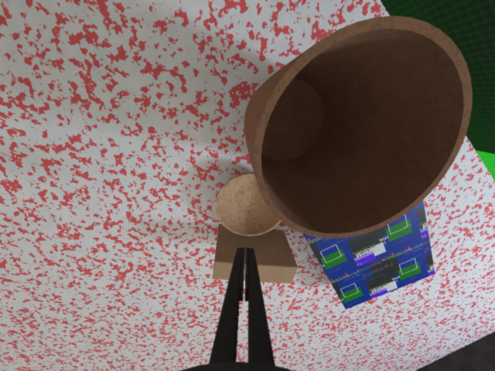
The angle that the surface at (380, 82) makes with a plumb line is 1°.
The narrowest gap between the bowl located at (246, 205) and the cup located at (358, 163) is 10 mm.
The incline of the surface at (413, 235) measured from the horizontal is 0°.
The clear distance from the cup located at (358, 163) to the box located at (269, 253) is 96 mm.
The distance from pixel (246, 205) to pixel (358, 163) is 138 mm.
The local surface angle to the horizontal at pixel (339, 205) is 90°.
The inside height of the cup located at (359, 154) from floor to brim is 127 mm.
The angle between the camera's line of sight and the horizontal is 65°.
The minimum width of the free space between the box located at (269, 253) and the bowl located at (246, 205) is 6 mm.
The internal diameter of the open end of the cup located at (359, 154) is 89 mm.
